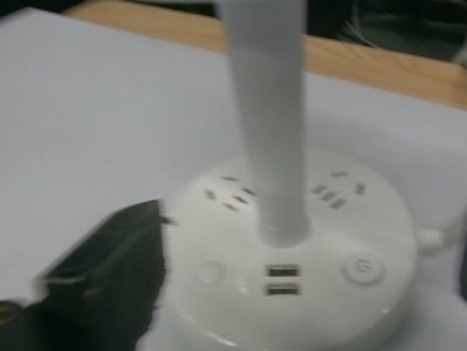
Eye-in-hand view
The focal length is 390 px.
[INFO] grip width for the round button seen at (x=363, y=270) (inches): 0.7
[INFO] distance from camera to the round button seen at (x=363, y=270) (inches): 6.0
